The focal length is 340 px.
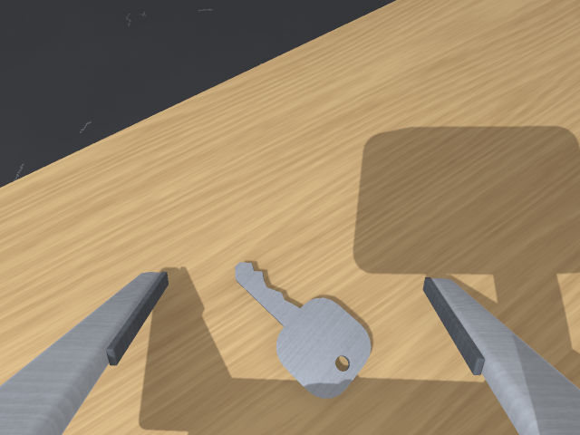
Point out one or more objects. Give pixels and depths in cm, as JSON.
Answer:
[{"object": "key", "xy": [311, 336], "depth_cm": 9.6}]

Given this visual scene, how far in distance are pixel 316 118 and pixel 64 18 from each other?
13.7cm

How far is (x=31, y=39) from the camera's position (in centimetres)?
16.0

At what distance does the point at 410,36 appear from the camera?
0.502 ft

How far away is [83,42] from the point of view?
158 mm

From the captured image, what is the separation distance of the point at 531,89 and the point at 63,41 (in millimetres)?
207

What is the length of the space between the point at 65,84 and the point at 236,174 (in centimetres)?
9.0

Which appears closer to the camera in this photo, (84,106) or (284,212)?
(284,212)

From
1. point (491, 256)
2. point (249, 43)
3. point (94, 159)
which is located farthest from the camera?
point (249, 43)

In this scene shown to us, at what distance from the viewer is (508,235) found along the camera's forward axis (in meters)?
0.112

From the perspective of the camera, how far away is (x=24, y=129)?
137mm

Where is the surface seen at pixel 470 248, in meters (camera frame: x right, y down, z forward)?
(0.058, 0.010, 0.110)

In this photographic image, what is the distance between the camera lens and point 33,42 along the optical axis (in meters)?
0.159

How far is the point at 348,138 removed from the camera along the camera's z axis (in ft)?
0.427

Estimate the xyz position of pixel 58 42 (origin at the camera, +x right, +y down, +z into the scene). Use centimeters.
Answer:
(-10.8, -8.2, 15.8)

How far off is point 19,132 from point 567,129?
0.214m

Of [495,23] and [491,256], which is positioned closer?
[491,256]

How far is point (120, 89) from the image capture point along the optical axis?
0.474 ft
